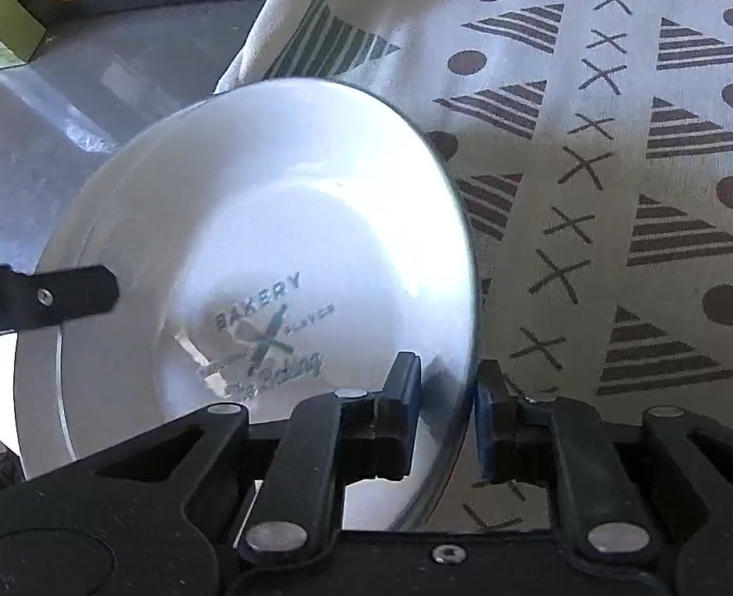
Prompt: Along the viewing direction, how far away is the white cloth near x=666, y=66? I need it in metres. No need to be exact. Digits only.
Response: 0.21

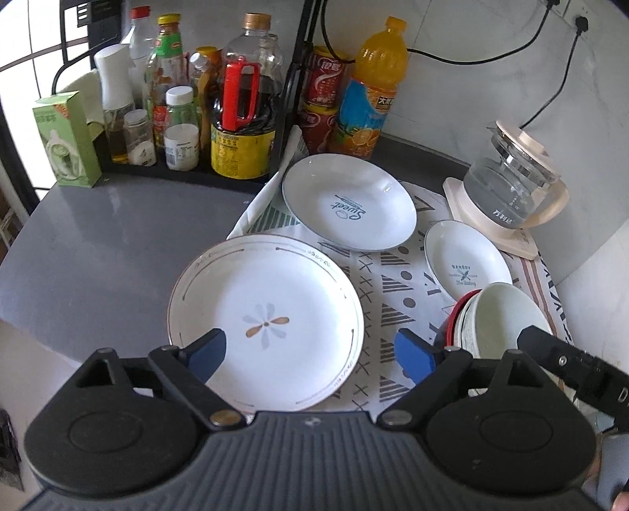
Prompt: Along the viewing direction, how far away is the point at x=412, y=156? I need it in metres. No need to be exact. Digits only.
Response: 0.54

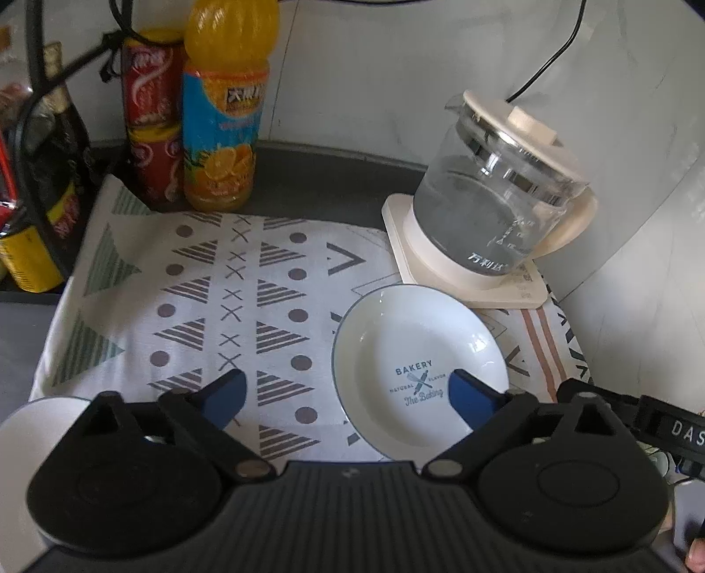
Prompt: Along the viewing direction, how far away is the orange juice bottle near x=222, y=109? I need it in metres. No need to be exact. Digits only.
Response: 0.23

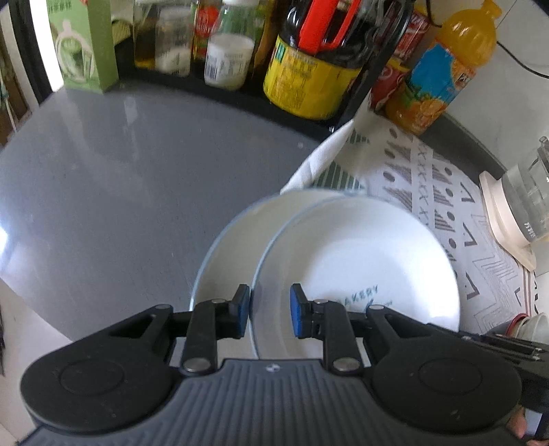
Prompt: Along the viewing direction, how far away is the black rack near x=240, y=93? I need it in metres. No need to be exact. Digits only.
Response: 0.26

